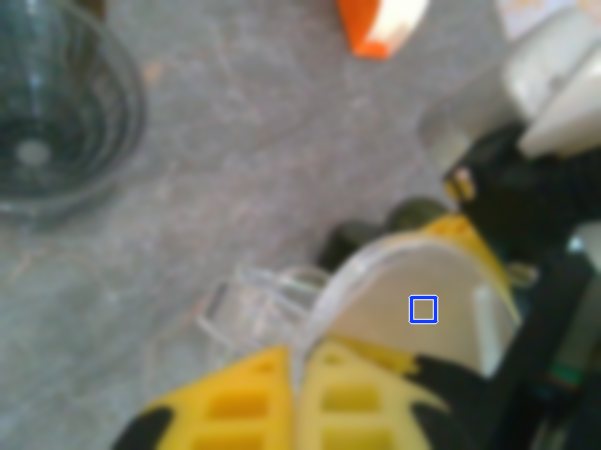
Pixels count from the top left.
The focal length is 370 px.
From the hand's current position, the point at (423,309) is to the right.
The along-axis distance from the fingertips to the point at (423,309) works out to 4.2 centimeters.
